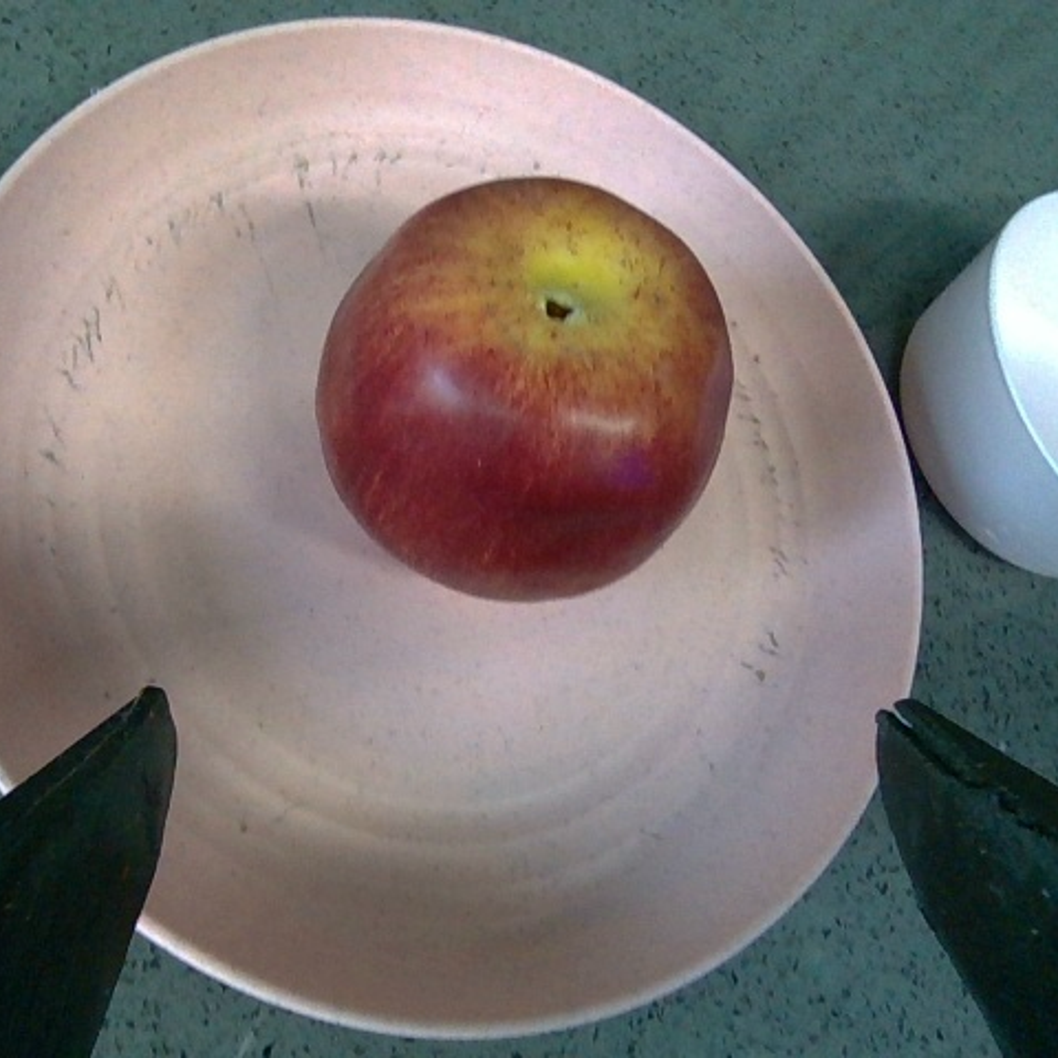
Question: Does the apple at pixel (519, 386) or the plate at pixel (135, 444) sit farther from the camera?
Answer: plate

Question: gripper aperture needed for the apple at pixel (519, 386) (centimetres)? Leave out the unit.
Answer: 7.3

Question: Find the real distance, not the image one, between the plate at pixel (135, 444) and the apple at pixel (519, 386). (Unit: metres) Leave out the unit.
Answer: 0.093

